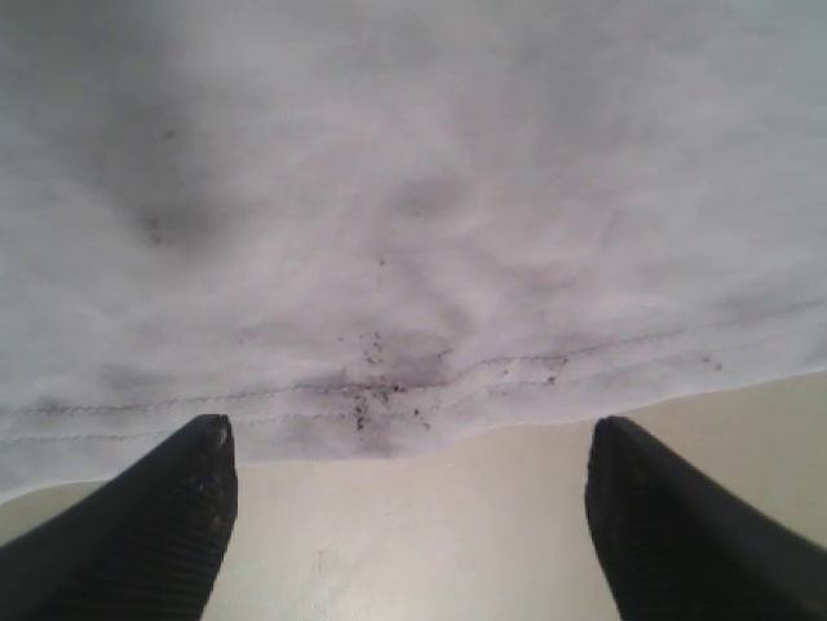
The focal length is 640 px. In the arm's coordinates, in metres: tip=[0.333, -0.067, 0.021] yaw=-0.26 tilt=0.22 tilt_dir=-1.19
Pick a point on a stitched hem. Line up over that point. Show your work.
Stitched hem: pixel (388, 403)
Spot straight below the gripper: (389, 311)
Offset right in the picture ≈ -0.001 m
Offset up in the picture ≈ -0.029 m
Picture right, in the arm's axes = (cos(yaw), sin(yaw)) = (cos(-0.26), sin(-0.26)) = (0.966, -0.257)
Picture up, in the arm's axes = (-sin(yaw), cos(yaw)) = (0.257, 0.966)
Move = offset right × picture right + offset up × picture up = -0.001 × (0.966, -0.257) + (-0.029) × (0.257, 0.966) = (-0.008, -0.028) m
New position = tip + move = (0.333, -0.067) + (-0.008, -0.028) = (0.325, -0.095) m
Length of the move = √((-0.008)² + (-0.028)²) = 0.029 m
Already lined up (within 0.02 m)? 0.029 ≥ 0.02, so no
